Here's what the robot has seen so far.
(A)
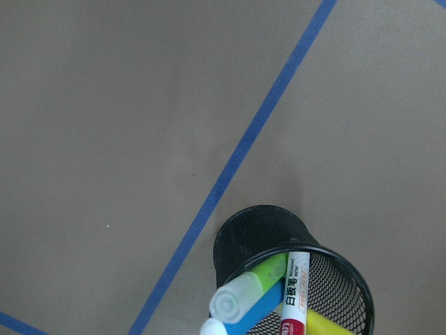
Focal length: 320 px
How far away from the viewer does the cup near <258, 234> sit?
Depth: 0.203 meters.
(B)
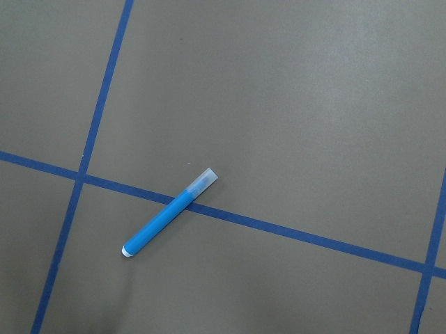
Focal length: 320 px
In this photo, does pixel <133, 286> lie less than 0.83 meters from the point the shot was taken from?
yes
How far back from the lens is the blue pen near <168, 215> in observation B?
0.349 meters, roughly.
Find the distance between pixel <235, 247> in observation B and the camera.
Its depth is about 0.352 meters.
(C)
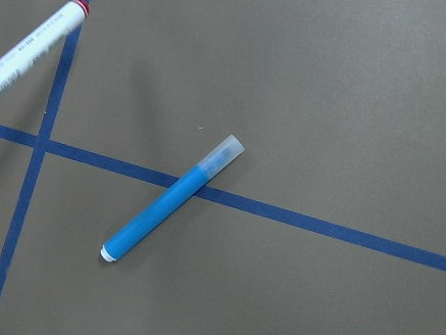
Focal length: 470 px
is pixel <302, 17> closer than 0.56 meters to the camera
yes
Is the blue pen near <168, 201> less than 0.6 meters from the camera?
yes
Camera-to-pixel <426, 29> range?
The camera is 0.359 meters from pixel <426, 29>.
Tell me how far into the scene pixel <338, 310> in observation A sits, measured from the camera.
Its depth is about 0.202 meters.
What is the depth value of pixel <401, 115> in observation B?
Maybe 0.352 meters.
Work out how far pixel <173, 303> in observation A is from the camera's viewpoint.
It's roughly 0.268 meters from the lens.
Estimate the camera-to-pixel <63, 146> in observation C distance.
Close to 0.363 meters.
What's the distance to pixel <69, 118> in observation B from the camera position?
0.380 meters, roughly.
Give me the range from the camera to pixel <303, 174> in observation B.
Roughly 0.354 meters from the viewpoint.
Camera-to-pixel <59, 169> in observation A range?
Pixel <59, 169> in observation A sits about 0.249 meters away.
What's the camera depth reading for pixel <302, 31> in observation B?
Roughly 0.369 meters.
